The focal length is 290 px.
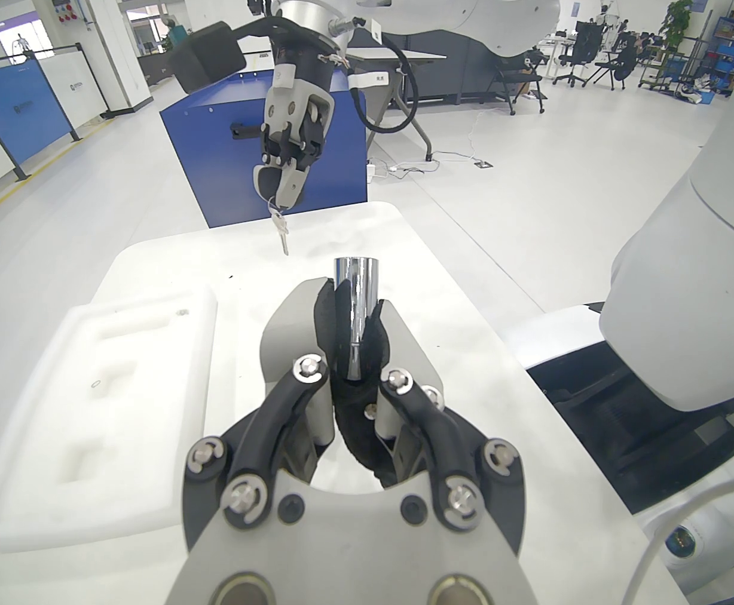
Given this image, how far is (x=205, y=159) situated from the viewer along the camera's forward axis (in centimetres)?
59.2

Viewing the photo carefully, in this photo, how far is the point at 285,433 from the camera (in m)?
0.074

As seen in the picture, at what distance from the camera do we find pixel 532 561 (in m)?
0.214

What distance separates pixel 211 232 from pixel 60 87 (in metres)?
5.605

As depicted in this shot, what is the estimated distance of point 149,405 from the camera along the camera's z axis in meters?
0.284

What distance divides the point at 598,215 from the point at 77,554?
101.92 inches

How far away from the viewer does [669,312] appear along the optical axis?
0.273 m

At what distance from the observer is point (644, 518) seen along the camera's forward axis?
0.420 m

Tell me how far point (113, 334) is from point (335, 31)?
44.1 centimetres

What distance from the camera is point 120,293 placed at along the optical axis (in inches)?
18.16

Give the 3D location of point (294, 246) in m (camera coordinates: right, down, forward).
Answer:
(-0.140, -0.109, 0.552)

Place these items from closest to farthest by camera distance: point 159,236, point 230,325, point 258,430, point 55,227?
1. point 258,430
2. point 230,325
3. point 159,236
4. point 55,227

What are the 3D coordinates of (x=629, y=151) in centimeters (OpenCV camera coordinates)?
(259.6, -149.2, 274.4)

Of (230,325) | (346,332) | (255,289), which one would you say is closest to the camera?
(346,332)

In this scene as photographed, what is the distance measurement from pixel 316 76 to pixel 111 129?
19.223 feet

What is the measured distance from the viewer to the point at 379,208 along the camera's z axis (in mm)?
656

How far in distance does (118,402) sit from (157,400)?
1.87 inches

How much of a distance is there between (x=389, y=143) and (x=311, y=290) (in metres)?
3.284

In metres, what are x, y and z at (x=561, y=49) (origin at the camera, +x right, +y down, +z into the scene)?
(3.678, -4.771, 5.164)

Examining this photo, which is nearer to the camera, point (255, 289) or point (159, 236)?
point (255, 289)

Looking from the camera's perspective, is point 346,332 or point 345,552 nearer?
point 345,552

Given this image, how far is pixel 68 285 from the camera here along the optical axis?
1436 mm

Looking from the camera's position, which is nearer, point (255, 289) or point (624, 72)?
point (255, 289)
